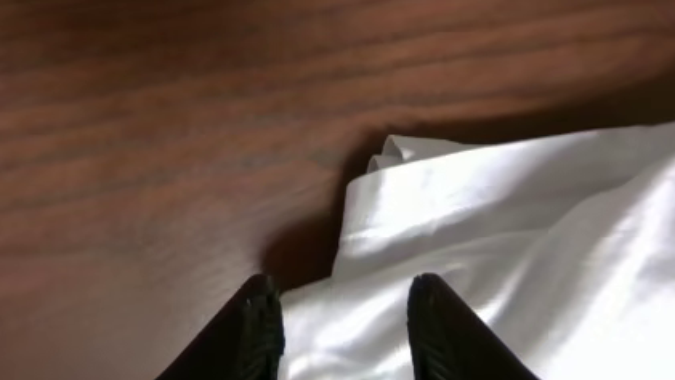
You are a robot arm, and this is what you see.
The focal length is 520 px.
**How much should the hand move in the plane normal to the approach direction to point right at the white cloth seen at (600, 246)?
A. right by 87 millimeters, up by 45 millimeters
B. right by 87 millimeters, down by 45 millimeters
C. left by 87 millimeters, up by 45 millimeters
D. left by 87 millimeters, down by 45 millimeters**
B.

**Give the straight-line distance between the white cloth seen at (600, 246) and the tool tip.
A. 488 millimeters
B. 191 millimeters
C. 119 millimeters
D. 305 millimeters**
C.

